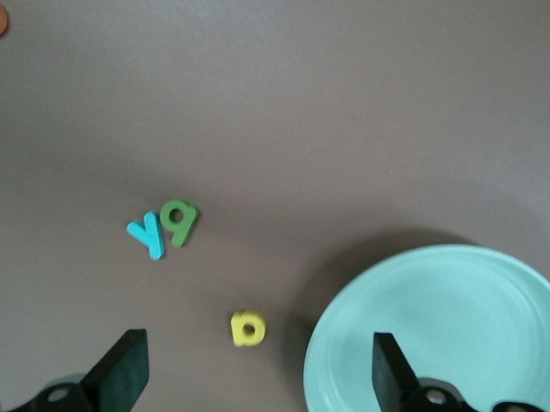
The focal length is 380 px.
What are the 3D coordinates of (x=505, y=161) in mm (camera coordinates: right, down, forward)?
(163, -31, 263)

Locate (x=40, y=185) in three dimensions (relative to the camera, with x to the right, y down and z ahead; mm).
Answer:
(-175, -15, 290)

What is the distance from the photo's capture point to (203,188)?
11.10 inches

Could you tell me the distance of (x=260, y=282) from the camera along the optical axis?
293 millimetres

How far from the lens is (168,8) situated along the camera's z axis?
0.849 ft

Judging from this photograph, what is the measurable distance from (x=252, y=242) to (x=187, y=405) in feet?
0.499

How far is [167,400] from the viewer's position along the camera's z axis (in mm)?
320

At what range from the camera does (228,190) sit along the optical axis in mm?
281

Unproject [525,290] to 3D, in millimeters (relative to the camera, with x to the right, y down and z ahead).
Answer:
(179, 61, 266)

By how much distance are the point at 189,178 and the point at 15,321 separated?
18.8cm

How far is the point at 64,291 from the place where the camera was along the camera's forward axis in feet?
1.005

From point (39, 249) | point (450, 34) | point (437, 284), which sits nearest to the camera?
point (450, 34)

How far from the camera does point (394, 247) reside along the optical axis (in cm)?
28.0

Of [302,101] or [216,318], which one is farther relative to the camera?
[216,318]

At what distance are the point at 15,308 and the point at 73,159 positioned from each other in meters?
0.133

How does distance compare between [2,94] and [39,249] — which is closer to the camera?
[2,94]

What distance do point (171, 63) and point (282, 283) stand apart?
0.582 feet

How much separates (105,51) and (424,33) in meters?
0.219

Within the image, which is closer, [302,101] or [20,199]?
[302,101]

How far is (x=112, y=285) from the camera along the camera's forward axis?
0.302 m

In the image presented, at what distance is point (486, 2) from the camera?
24.4cm

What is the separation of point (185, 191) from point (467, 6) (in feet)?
0.757

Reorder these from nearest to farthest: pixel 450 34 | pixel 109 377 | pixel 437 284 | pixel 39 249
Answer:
1. pixel 109 377
2. pixel 450 34
3. pixel 437 284
4. pixel 39 249
